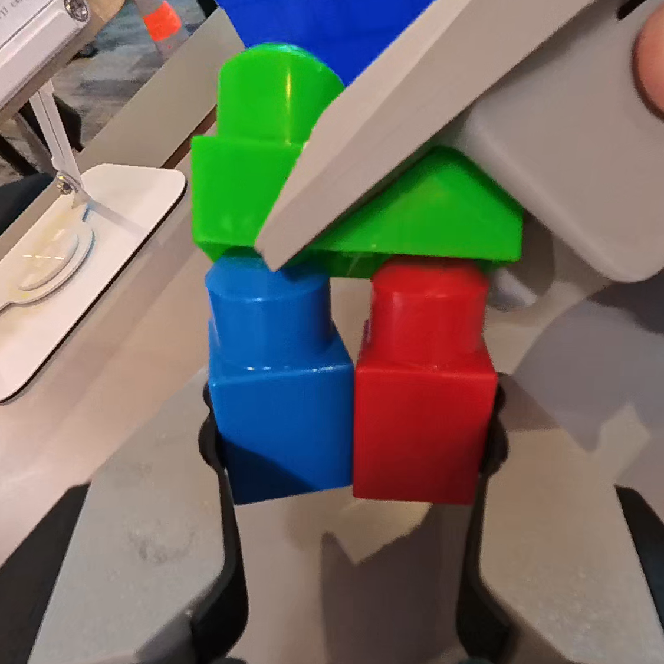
Not the pixel distance, the real one: how far is the blue block near (279, 381) from the point at (507, 492)? Give it in inches.
2.0
In this picture, how far from the camera is the point at (456, 95)? Give it in inches.
3.1
Please identify which of the red block near (420, 387) and the point at (445, 64) is nearest the camera.
point at (445, 64)
For the blue block near (279, 381) and the point at (138, 233), whose distance to the camera is larger?
point at (138, 233)
Quick one: depth of the point at (415, 27)? Give it in inches.
3.4
